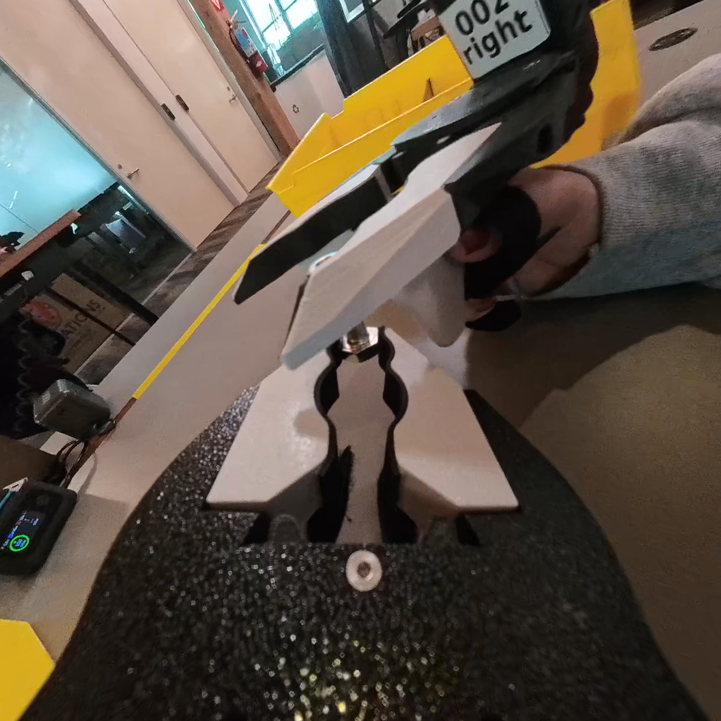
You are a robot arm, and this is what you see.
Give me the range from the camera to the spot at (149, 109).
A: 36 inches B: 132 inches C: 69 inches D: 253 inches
B
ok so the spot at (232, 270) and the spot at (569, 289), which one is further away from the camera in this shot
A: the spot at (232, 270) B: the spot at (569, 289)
A
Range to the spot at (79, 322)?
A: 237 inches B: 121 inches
B
